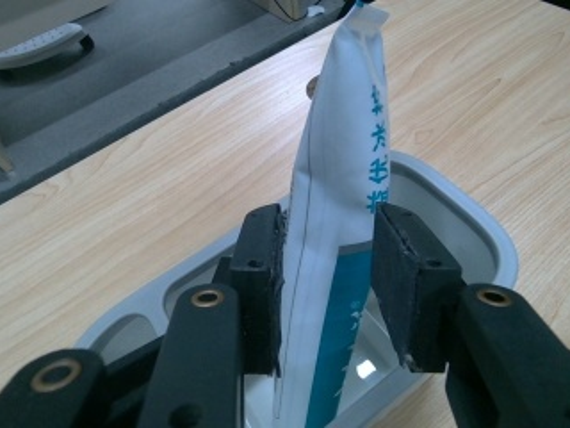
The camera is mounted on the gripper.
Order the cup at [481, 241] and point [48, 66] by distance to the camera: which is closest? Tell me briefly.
I'd say the cup at [481, 241].
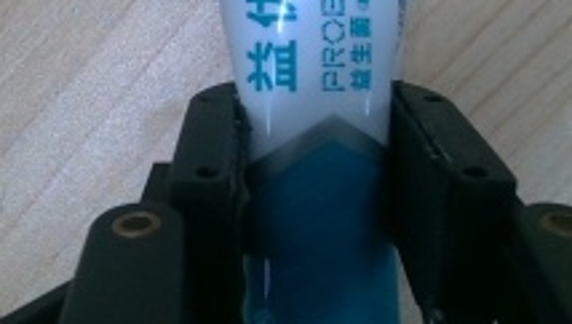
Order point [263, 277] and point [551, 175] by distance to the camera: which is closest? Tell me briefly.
I'd say point [263, 277].
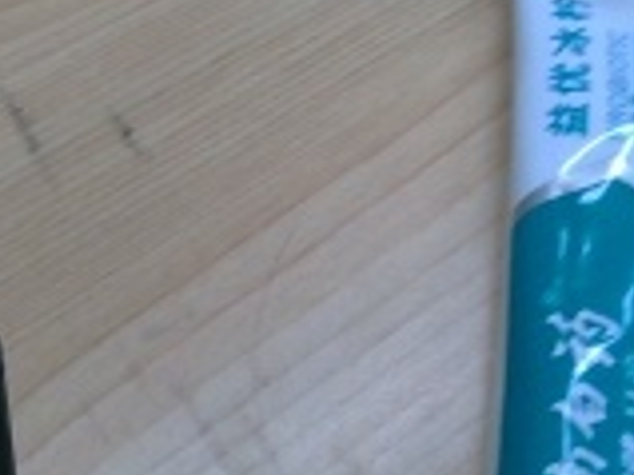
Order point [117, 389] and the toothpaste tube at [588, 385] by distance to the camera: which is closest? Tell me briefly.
I'd say the toothpaste tube at [588, 385].
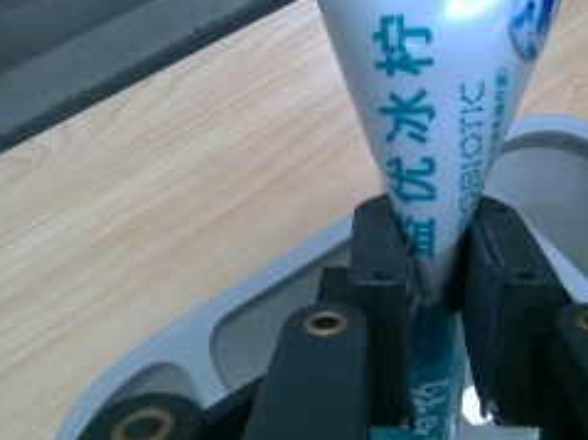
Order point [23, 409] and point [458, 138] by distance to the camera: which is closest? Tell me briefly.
I'd say point [458, 138].
